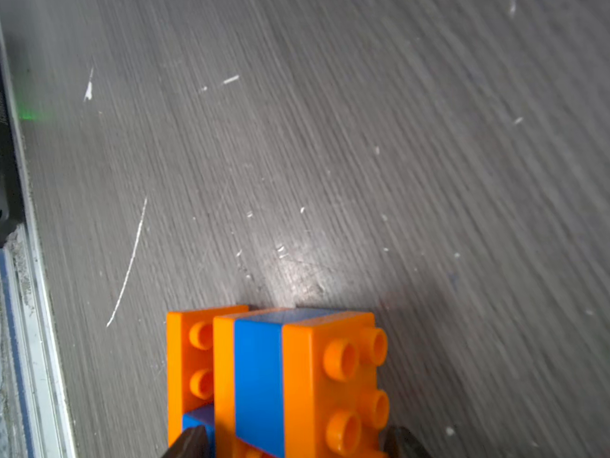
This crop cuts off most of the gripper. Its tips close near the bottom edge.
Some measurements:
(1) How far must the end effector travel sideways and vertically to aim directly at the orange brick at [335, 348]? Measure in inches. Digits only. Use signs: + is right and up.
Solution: +0.3, +1.5
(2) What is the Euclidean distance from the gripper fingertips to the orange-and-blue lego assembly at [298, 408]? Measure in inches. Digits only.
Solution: 1.1
